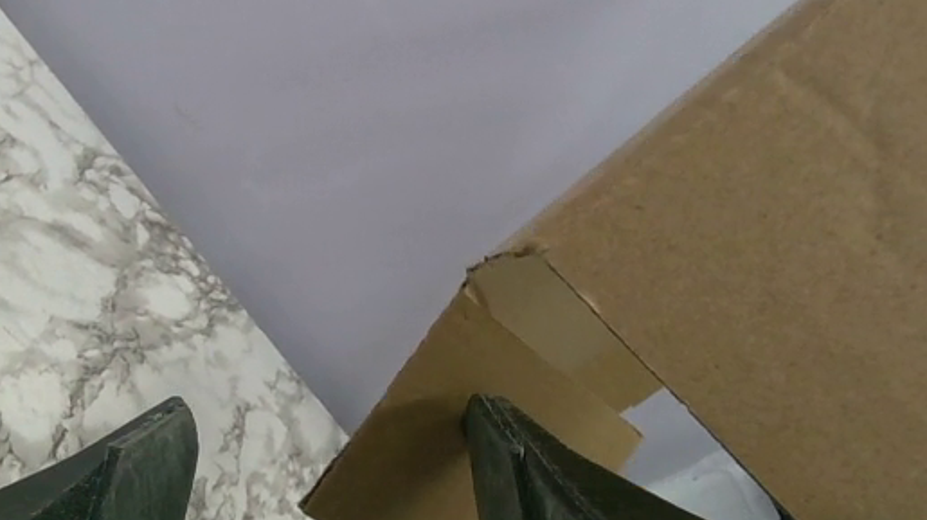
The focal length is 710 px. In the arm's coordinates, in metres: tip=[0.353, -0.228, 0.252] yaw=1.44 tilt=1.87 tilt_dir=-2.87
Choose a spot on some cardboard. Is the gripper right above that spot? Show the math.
Cardboard: pixel (803, 179)
Where the gripper would land: (330, 410)
Gap right in the image: about 0.008 m
Gap up in the image: about -0.019 m (measured in the arm's xy plane; from this camera angle, the point appears above the landing spot)
Image right, in the arm's axes = (cos(yaw), sin(yaw)) = (cos(1.44), sin(1.44)) = (0.130, 0.991)
Image up, in the arm's axes = (-sin(yaw), cos(yaw)) = (-0.991, 0.130)
Move = gap right * image right + gap up * image up = 0.008 * (0.130, 0.991) + (-0.019) * (-0.991, 0.130) = (0.020, 0.005) m
Target = tip + move = (0.353, -0.228) + (0.020, 0.005) = (0.373, -0.223) m
Length of the move = sqrt(0.020^2 + 0.005^2) = 0.021 m
Lined up (within 0.02 m)? 0.021 >= 0.02, so no
